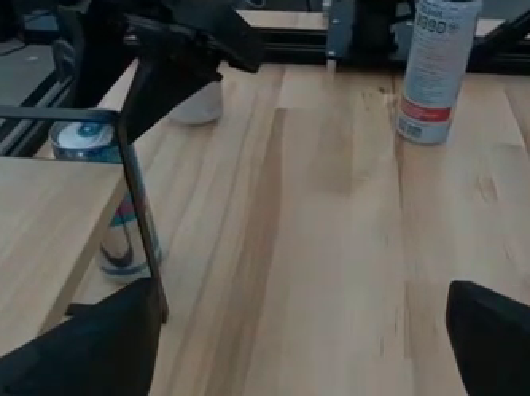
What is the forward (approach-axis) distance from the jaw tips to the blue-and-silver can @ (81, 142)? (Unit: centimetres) 23.6 cm
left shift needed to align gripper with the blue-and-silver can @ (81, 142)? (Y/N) Y
